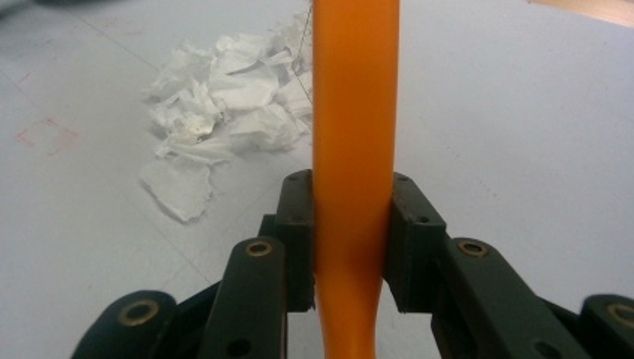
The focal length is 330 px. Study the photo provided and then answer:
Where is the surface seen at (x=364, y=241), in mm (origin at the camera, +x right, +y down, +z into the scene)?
(13, 17, 89)

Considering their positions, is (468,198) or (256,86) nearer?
(468,198)

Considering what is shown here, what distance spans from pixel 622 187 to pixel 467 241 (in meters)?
0.196

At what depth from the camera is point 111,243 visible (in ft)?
0.629

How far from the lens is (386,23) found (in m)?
0.079

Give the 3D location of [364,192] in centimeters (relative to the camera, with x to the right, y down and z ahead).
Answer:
(1.3, 0.3, 8.6)

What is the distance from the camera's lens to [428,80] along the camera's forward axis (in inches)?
10.38

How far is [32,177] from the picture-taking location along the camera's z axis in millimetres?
224

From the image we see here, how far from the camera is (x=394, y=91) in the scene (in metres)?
0.084

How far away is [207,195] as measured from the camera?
20.8cm

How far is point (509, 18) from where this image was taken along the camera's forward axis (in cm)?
30.9

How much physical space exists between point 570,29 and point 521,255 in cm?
24.4

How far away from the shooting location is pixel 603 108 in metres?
0.236

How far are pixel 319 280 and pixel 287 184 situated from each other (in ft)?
0.097

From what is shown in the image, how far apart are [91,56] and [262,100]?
0.190 m

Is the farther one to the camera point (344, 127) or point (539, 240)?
point (539, 240)

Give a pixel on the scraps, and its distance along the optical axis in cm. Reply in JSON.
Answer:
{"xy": [225, 112], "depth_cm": 25.2}

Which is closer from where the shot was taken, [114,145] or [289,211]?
[289,211]
